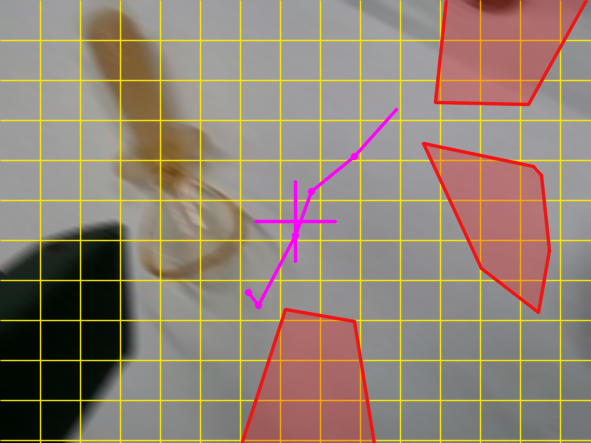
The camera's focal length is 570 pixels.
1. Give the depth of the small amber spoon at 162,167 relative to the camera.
0.169 meters
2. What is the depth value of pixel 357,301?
0.142 meters
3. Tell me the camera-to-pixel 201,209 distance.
0.165 meters
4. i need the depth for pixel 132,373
0.139 meters
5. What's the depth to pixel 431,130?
0.174 meters
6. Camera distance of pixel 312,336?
0.139 meters
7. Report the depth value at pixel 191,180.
0.171 meters
